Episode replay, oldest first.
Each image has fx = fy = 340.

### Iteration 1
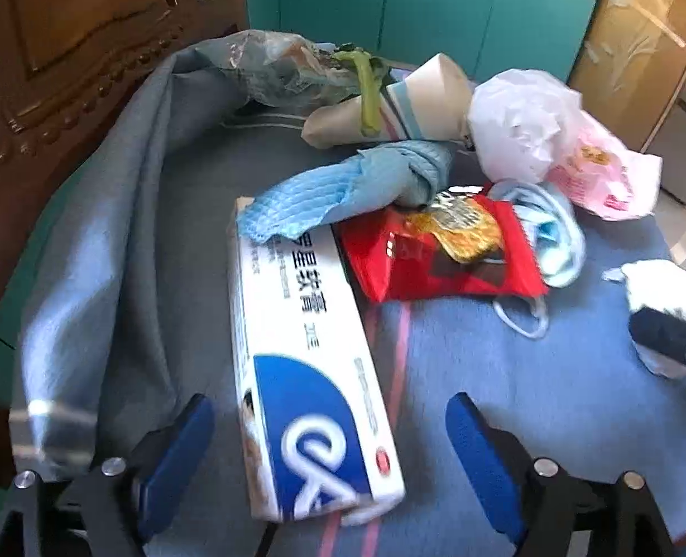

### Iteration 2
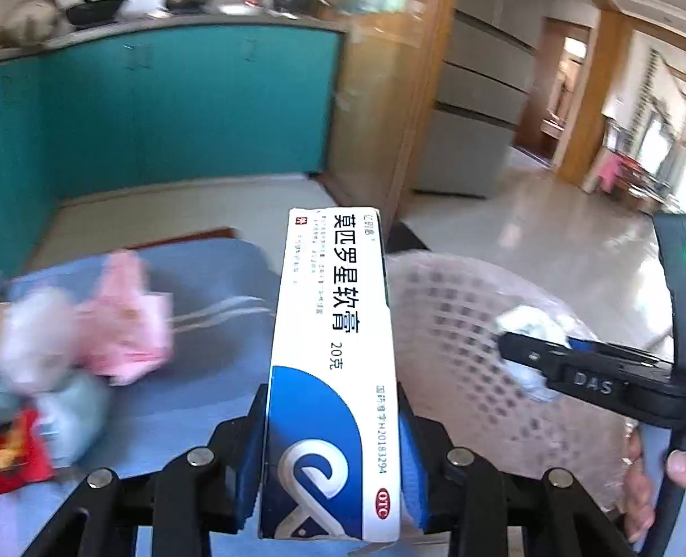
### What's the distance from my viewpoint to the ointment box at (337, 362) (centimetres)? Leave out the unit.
10.7

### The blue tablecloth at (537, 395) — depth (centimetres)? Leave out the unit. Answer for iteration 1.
12.7

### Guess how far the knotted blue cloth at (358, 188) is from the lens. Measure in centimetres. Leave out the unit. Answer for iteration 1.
12.9

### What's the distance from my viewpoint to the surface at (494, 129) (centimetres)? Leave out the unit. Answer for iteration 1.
12.8

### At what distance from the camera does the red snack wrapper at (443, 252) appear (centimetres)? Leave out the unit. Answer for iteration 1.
12.9

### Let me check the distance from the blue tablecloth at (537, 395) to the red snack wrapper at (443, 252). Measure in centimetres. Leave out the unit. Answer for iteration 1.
7.6

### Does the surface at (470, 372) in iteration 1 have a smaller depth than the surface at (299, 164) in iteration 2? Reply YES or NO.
YES.

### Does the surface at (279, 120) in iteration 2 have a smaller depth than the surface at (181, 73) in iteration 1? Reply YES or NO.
NO.

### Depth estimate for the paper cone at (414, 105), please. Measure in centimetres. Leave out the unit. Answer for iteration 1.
15.4

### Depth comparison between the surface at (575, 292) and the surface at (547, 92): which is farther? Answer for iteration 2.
surface at (547, 92)

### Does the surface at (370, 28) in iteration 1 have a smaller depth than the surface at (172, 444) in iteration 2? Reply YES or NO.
NO.

